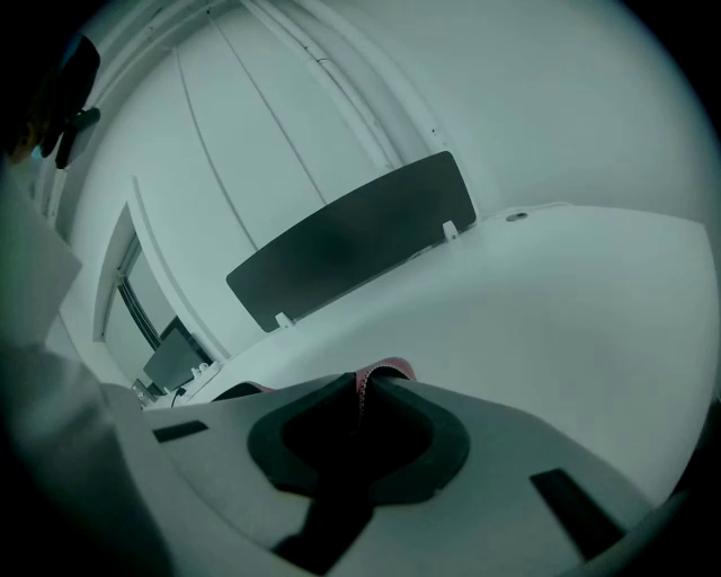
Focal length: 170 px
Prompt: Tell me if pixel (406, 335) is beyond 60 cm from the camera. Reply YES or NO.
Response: NO

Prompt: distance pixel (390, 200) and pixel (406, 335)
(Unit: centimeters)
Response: 38.8 cm

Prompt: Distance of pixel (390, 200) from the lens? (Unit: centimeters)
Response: 45.5 cm

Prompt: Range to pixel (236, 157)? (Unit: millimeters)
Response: 461 mm

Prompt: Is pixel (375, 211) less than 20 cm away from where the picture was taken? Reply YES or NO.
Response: NO

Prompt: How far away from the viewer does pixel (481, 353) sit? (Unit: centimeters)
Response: 15.3 cm

